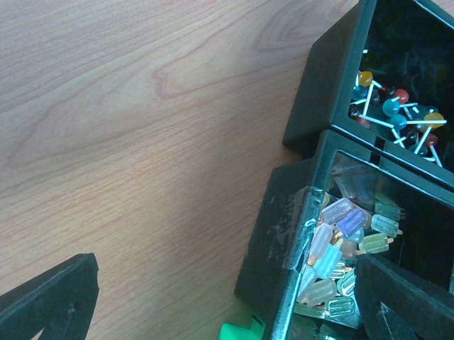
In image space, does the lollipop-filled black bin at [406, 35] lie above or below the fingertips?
above
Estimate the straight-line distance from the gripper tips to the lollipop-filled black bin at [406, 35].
approx. 22.7 centimeters
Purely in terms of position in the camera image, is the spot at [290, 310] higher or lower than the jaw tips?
lower
